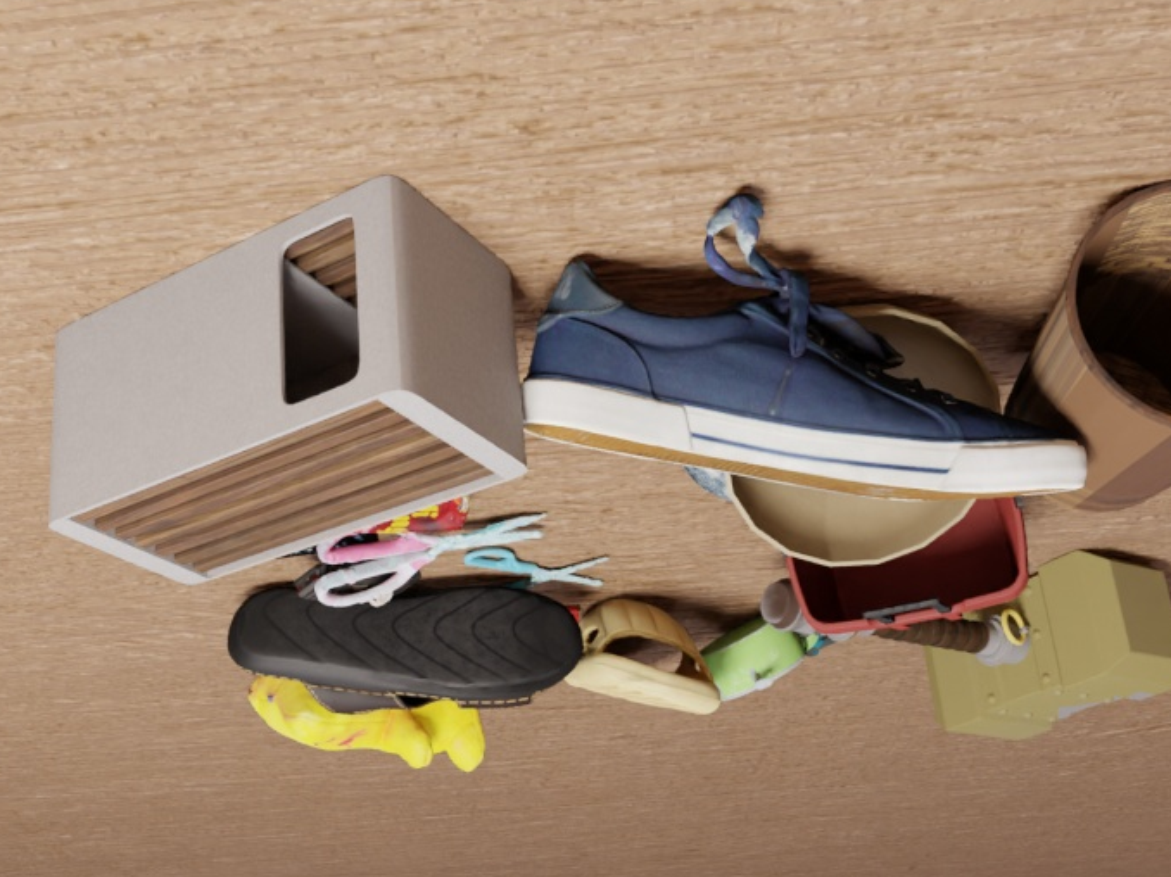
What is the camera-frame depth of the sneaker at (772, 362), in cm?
81.3
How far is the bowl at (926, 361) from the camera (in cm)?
89.5
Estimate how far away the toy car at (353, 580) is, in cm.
115.1
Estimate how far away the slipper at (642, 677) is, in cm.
127.8
